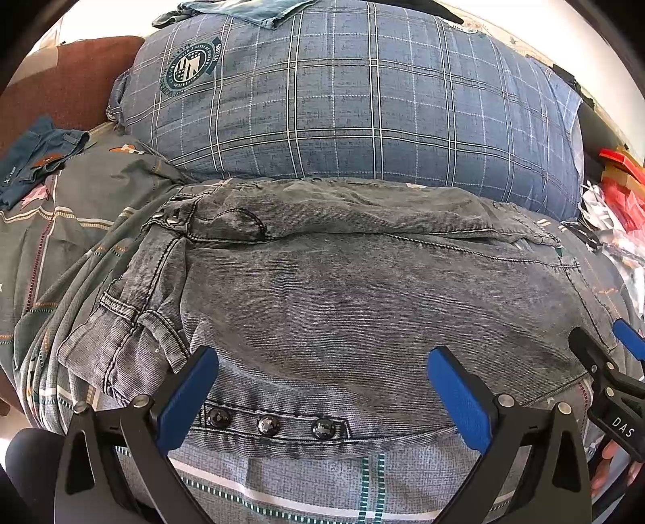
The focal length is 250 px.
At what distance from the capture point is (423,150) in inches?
17.74

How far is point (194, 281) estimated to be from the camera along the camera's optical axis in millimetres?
196

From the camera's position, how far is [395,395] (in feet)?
0.493

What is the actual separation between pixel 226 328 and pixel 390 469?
152 millimetres

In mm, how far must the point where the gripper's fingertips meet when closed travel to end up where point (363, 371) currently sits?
54

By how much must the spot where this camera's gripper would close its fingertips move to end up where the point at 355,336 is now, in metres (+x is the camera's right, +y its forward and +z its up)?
(0.025, 0.051, -0.011)

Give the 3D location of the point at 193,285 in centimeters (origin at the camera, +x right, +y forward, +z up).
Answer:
(-11.0, 19.2, -0.9)

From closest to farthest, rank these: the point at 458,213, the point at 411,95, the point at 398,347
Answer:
the point at 398,347, the point at 458,213, the point at 411,95

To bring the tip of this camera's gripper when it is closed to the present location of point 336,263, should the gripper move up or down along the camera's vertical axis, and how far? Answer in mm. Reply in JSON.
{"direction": "up", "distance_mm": 46}

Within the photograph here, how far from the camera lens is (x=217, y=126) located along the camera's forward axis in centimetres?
43.2

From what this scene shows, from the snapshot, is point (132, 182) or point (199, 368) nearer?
point (199, 368)

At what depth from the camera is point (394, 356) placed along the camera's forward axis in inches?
6.70

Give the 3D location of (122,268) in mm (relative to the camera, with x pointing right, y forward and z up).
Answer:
(-217, 205, 7)

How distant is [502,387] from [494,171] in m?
0.528

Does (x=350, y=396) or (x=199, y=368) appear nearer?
(x=199, y=368)

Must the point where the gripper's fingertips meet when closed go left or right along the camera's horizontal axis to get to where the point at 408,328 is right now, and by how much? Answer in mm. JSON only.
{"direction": "right", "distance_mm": 68}

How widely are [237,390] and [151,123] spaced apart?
0.635m

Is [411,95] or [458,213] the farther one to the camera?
[411,95]

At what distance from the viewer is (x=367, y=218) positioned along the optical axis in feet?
0.858

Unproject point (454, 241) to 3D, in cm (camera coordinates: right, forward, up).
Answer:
(15.8, 26.7, 4.0)

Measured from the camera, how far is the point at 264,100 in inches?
16.16

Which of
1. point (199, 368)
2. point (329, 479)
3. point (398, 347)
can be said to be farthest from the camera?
point (398, 347)

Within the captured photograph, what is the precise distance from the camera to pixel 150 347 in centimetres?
14.2

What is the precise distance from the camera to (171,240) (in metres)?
0.228

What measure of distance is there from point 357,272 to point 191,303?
145mm

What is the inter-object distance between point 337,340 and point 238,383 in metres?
0.077
